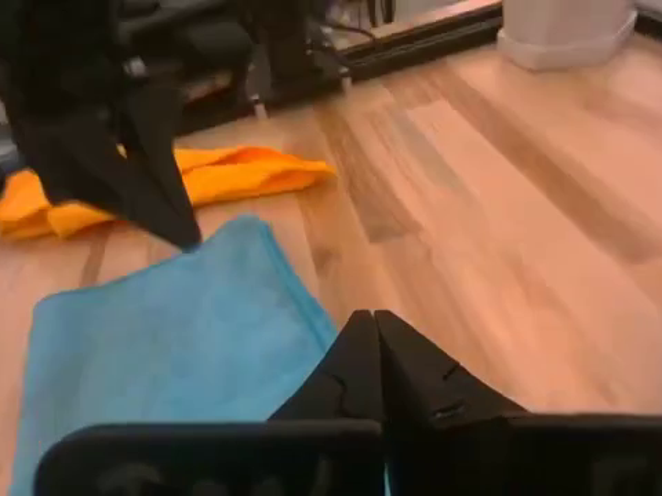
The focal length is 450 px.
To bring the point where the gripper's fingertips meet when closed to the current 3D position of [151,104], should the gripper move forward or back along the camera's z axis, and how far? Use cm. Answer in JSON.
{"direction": "forward", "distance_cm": 11.2}

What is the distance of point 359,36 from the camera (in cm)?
61.3

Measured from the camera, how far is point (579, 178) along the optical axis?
0.33m

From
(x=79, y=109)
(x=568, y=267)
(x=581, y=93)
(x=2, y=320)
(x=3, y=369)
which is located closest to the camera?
(x=79, y=109)

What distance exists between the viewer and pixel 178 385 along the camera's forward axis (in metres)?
0.27

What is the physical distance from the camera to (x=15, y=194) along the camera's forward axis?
1.431 ft

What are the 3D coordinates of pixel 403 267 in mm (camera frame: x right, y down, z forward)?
(49, 13, 301)

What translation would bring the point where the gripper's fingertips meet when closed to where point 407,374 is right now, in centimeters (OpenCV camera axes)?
(0.3, 0.2, -3.6)

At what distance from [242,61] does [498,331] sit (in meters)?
0.21

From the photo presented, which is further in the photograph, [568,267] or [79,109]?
[568,267]

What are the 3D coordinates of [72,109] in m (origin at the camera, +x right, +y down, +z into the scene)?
(-0.117, -0.063, 0.201)

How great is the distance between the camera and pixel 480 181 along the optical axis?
352 mm

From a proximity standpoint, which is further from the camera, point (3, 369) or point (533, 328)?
point (3, 369)

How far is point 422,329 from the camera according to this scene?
0.26m

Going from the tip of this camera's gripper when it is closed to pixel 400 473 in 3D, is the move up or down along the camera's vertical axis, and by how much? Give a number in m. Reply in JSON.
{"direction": "down", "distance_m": 0.021}

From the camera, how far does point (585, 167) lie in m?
0.34

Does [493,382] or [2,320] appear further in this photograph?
[2,320]

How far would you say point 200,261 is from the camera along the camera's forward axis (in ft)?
1.16

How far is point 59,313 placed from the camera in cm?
34.2

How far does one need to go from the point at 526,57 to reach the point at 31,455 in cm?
54.4

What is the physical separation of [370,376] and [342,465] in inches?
1.44

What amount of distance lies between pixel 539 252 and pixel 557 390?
97 millimetres

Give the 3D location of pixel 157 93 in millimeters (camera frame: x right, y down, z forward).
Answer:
(-87, -78, 224)

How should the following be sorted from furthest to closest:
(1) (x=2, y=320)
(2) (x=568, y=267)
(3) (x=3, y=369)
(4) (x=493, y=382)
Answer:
(1) (x=2, y=320), (3) (x=3, y=369), (2) (x=568, y=267), (4) (x=493, y=382)

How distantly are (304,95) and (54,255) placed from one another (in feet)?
1.04

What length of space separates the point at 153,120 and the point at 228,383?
0.497ft

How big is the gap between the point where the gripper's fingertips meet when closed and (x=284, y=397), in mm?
157
